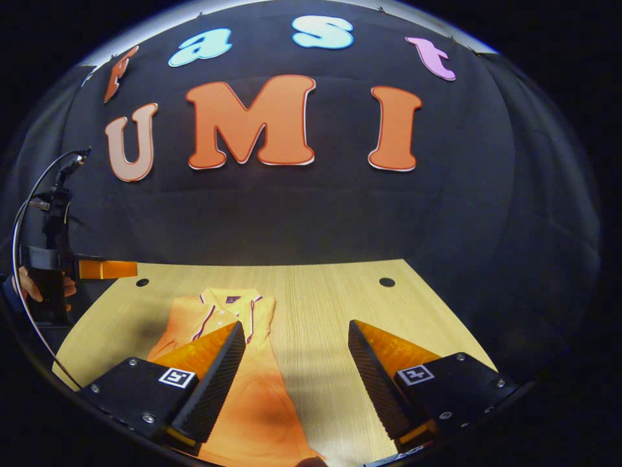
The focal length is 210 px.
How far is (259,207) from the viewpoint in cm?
61.6

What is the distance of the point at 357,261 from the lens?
29.51 inches

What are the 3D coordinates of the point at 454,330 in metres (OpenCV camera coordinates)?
(0.370, 0.267, 0.371)

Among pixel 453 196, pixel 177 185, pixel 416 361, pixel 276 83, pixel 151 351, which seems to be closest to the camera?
pixel 416 361

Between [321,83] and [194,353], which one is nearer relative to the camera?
[194,353]

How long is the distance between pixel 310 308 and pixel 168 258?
23.60 inches

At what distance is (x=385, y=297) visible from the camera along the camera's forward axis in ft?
1.786

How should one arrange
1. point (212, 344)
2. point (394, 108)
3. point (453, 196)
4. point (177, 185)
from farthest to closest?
point (453, 196) → point (177, 185) → point (394, 108) → point (212, 344)

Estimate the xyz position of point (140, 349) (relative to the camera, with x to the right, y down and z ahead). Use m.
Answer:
(-0.387, 0.306, 0.278)

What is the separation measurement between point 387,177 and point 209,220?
1.936 feet

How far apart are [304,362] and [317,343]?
0.065m

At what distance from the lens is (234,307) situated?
0.487 meters

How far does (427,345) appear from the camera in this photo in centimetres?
35.0

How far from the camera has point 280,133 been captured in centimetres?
50.8

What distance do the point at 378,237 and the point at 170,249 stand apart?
0.779 metres

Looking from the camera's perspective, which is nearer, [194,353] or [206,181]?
[194,353]

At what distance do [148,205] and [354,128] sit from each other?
2.428ft

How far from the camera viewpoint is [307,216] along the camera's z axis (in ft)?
2.107

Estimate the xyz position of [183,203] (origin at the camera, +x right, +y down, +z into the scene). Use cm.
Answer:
(-41.8, -11.4, 58.3)

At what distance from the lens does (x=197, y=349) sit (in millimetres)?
91

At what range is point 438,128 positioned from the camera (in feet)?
1.650

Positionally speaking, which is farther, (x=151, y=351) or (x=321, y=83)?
(x=321, y=83)

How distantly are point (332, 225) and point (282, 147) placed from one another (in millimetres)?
313
